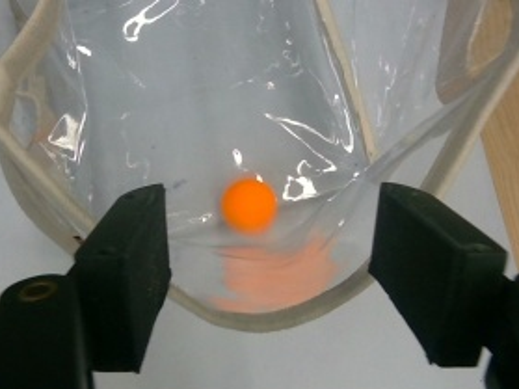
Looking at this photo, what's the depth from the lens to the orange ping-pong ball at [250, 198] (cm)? 30.6 centimeters
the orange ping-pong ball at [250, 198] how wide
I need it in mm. 41 millimeters
